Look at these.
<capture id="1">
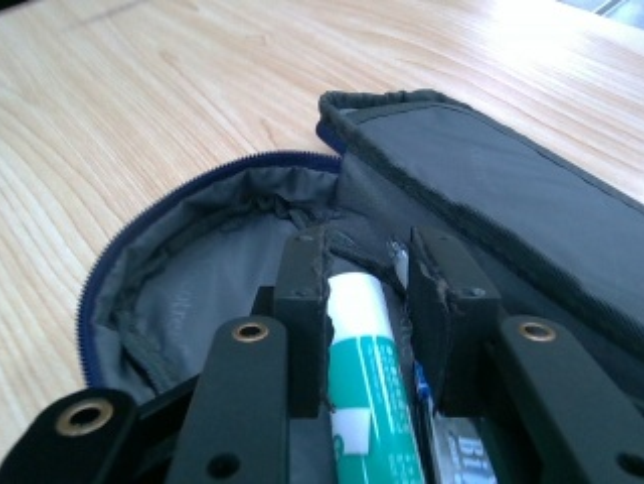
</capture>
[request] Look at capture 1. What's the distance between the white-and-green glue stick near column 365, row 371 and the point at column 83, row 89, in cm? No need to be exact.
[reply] 28
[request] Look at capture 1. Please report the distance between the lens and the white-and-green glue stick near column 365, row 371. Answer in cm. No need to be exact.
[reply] 14
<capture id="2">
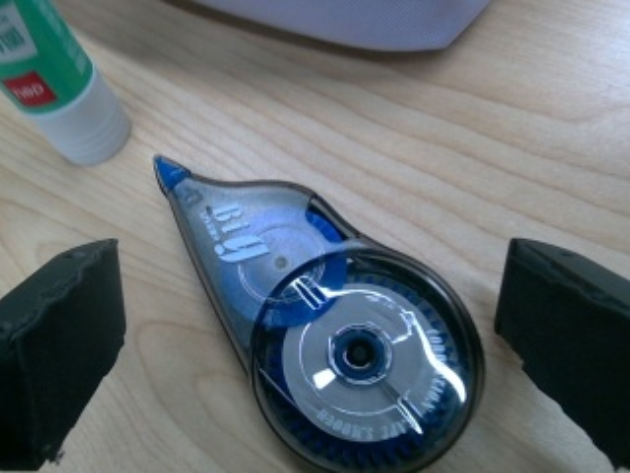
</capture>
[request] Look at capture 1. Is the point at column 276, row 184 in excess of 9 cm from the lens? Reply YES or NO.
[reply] YES
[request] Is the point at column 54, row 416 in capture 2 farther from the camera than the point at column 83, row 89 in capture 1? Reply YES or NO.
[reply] NO
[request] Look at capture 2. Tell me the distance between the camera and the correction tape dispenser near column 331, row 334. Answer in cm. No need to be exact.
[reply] 9
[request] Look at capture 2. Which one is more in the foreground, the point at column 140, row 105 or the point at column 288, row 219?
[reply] point at column 288, row 219
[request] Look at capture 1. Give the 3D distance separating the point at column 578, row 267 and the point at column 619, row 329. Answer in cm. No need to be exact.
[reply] 2
